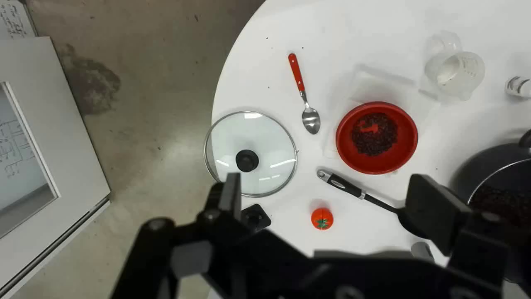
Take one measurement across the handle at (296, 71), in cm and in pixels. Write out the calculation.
Real span ≈ 9.0 cm
Edges: (291, 53), (302, 92)
Span in pixels = sqrt((302 - 291)^2 + (92 - 53)^2) = 41 px
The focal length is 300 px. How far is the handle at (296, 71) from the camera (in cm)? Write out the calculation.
Distance = focal length * real span / span in pixels = 300 * 9.0 / 41 = 65.9 cm
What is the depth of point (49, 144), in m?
1.47
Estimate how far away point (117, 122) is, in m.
1.66
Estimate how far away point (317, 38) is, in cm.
66.0
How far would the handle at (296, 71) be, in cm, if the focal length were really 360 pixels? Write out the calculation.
Distance = focal length * real span / span in pixels = 360 * 9.0 / 41 = 79.0 cm
